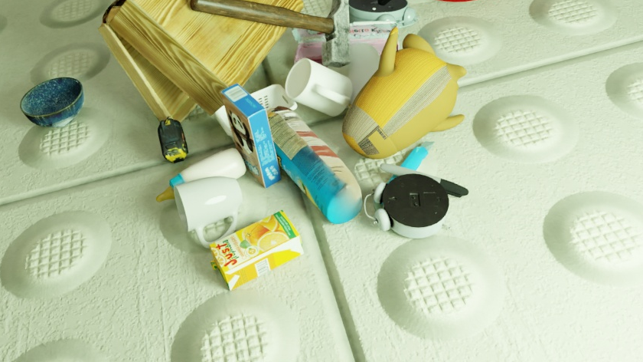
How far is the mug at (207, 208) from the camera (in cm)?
104.9
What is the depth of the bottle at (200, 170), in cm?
110.8
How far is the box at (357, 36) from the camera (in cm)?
132.6
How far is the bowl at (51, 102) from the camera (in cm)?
129.8
